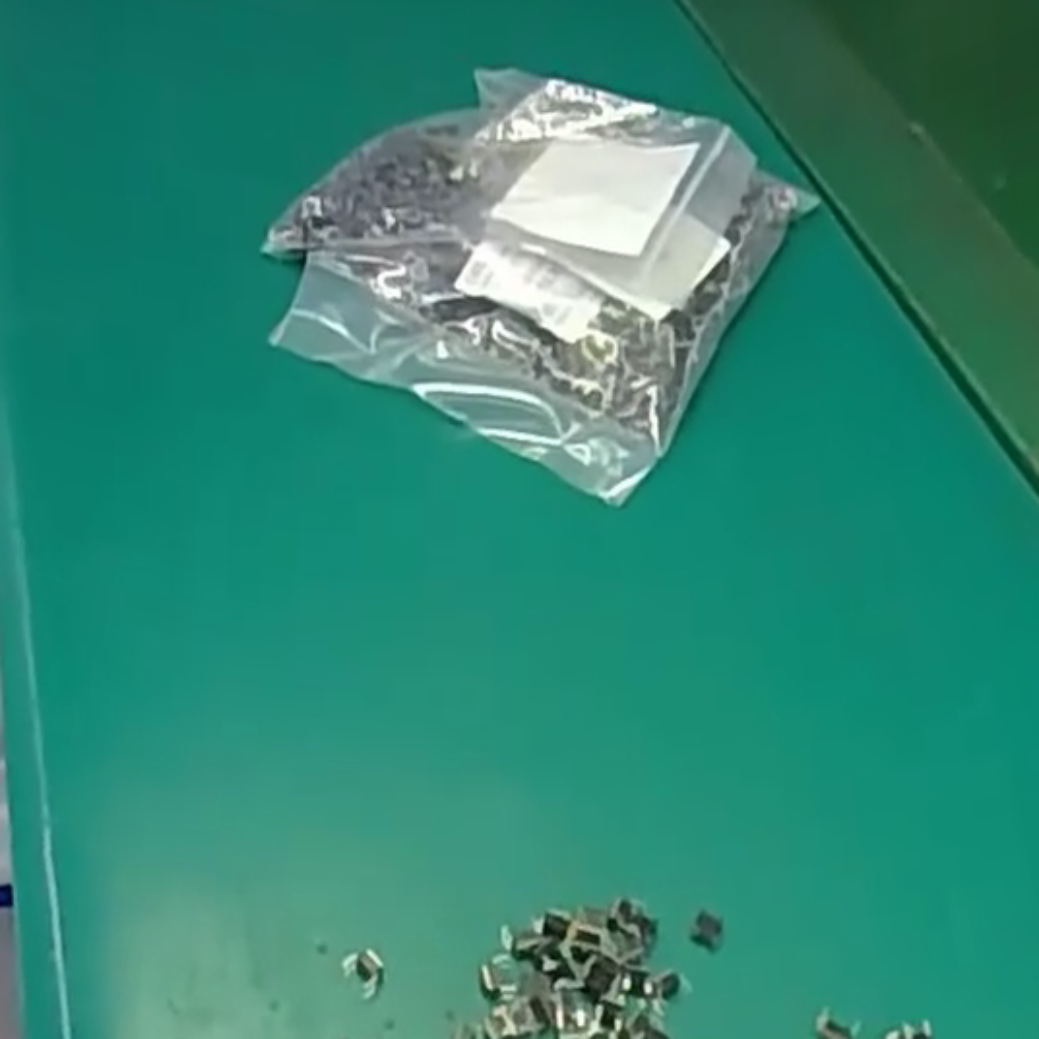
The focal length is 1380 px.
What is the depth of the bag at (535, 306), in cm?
46.1
